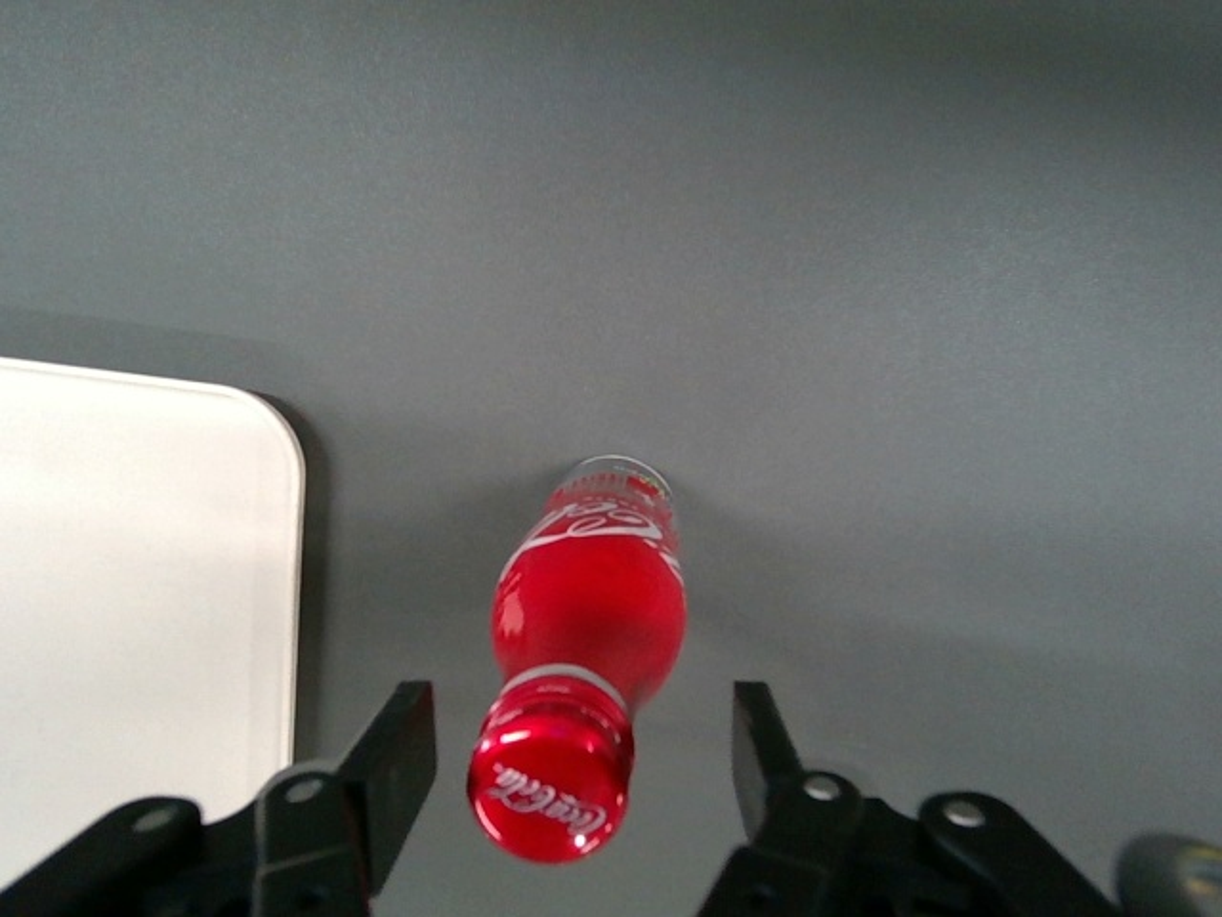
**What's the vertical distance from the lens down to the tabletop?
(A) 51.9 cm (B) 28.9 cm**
(B) 28.9 cm

